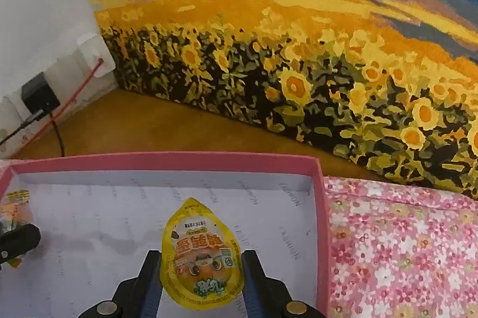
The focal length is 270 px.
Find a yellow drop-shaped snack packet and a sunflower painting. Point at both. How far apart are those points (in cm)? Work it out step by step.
Yellow drop-shaped snack packet: at (201, 274), depth ≈ 10.4 cm
Sunflower painting: at (379, 34), depth ≈ 11.7 cm
Gap across the image ≈ 17.2 cm
Depth gap = 11.7 - 10.4 = 1.3 cm
Total distance = √(gap across the image² + depth gap²) = √(17.2² + 1.3²) = 17.2 cm
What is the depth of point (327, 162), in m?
0.210
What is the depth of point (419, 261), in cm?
12.1
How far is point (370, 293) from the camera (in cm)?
12.4
